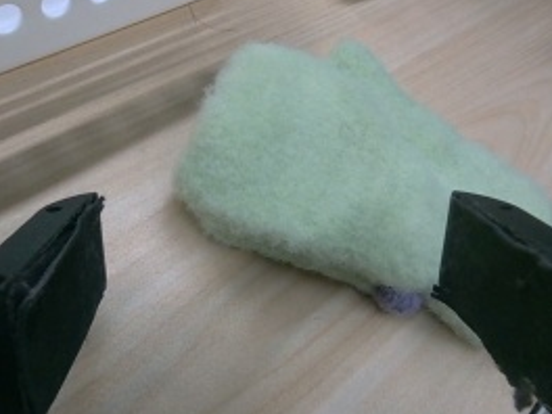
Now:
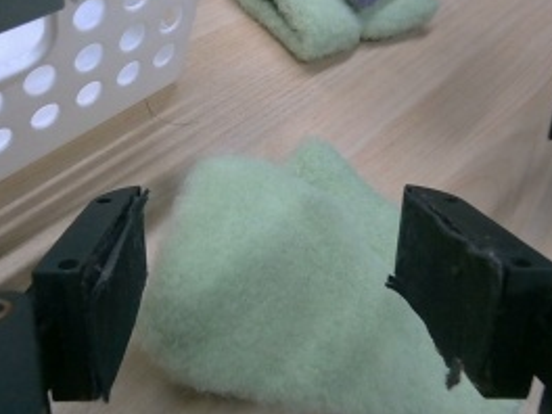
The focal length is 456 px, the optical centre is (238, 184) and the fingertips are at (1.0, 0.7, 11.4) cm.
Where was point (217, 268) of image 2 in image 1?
[257, 127]
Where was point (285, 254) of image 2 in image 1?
[321, 126]
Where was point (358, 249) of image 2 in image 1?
[390, 131]
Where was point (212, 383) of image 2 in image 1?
[247, 225]
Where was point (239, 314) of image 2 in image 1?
[276, 169]
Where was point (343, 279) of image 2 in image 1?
[376, 154]
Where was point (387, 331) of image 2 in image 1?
[415, 200]
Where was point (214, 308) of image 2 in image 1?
[253, 160]
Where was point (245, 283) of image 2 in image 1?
[283, 144]
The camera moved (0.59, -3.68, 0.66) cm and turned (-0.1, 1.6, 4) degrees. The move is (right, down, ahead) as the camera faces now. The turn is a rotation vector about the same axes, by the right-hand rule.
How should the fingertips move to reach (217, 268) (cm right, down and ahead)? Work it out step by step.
In image 1: (257, 127)
Lens distortion: small
Without the rotation = (257, 127) rotated by (0.1, -1.6, -4) degrees = (240, 125)
Disparity in y = 125 - 268 = -143 px
Pixels from centre = 125 - 184 = -59 px
Depth = (focal length * move down - pixels from centre * move ahead) / disparity = (456 * (-3.68) - (-59) * 0.66) / (-143) = (-1678.08 - (-38.94)) / (-143) = -1639.14 / (-143) = 11.5 cm
Right of the camera = (x - centre x) * depth / focal length = (217 - 238) * 11.5 / 456 = -0.5 cm
Down from the camera = (y - centre y) * depth / focal length = (268 - 184) * 11.5 / 456 = 2.1 cm
Offset = (right, down, depth) - fingertips = (-0.5, 2.1, 11.5) - (1.0, 0.7, 11.4) = (-1.5, 1.4, 0.1) cm
If I closed now, would that point be between the fingertips? maybe
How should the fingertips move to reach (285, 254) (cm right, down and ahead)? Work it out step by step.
In image 1: (321, 126)
Lens distortion: small
Without the rotation = (321, 126) rotated by (0.1, -1.6, -4) degrees = (304, 120)
Disparity in y = 120 - 254 = -134 px
Pixels from centre = 120 - 184 = -64 px
Depth = (focal length * move down - pixels from centre * move ahead) / disparity = (456 * (-3.68) - (-64) * 0.66) / (-134) = (-1678.08 - (-42.24)) / (-134) = -1635.84 / (-134) = 12.2 cm
Right of the camera = (x - centre x) * depth / focal length = (285 - 238) * 12.2 / 456 = 1.3 cm
Down from the camera = (y - centre y) * depth / focal length = (254 - 184) * 12.2 / 456 = 1.9 cm
Offset = (right, down, depth) - fingertips = (1.3, 1.9, 12.2) - (1.0, 0.7, 11.4) = (0.3, 1.2, 0.8) cm
If I closed now, would that point be between the fingertips? maybe
